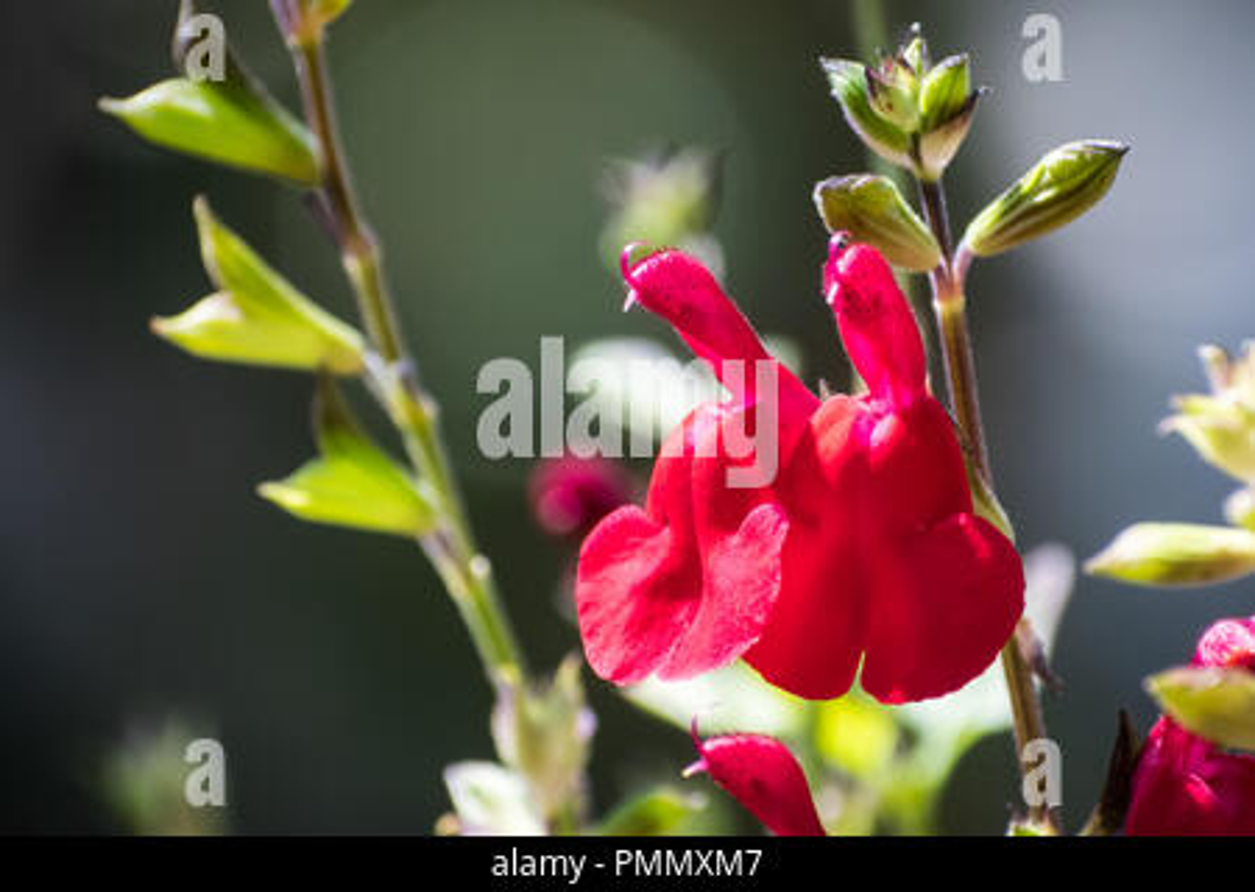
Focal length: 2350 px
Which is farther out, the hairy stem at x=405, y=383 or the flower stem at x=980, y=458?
hairy stem
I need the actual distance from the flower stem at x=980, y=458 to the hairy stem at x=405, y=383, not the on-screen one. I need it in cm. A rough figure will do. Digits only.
5
